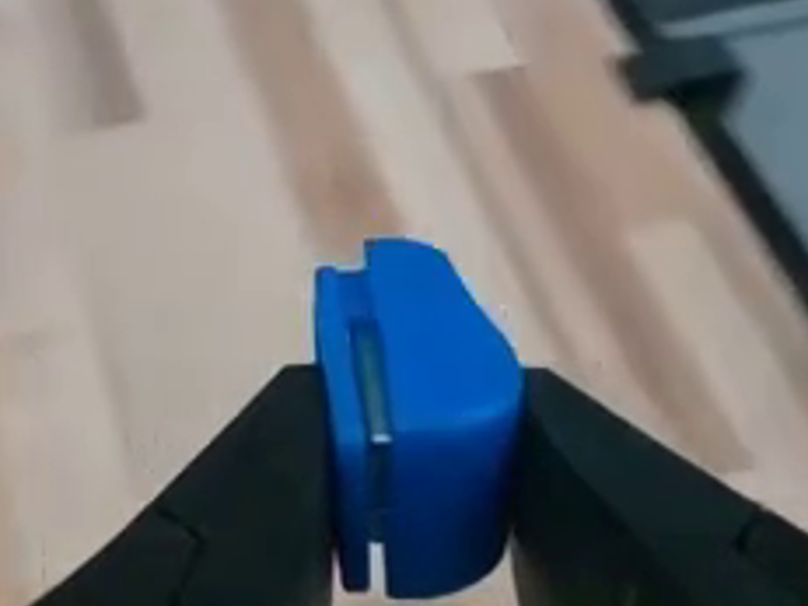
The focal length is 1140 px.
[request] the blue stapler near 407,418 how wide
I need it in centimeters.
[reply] 1.5 cm.
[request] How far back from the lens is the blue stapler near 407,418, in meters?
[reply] 0.089 m.
